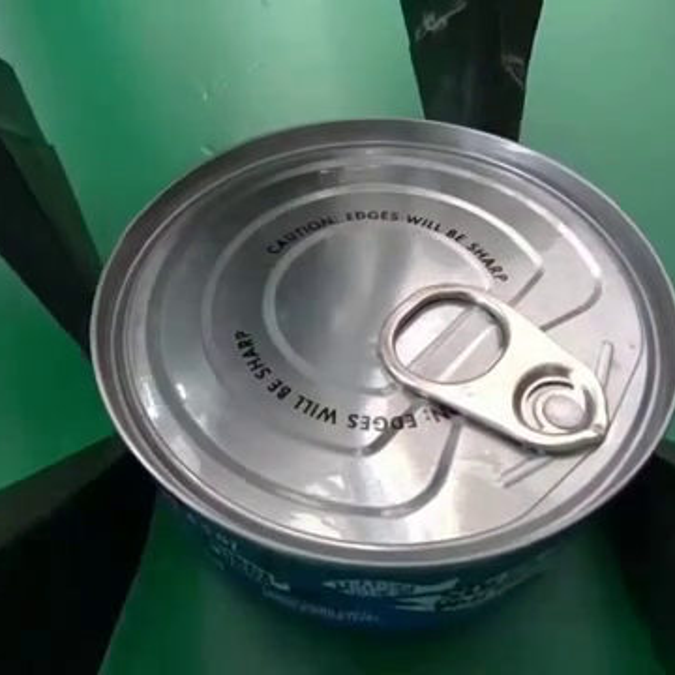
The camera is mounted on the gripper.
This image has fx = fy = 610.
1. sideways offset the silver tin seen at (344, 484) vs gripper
0.8 cm left.
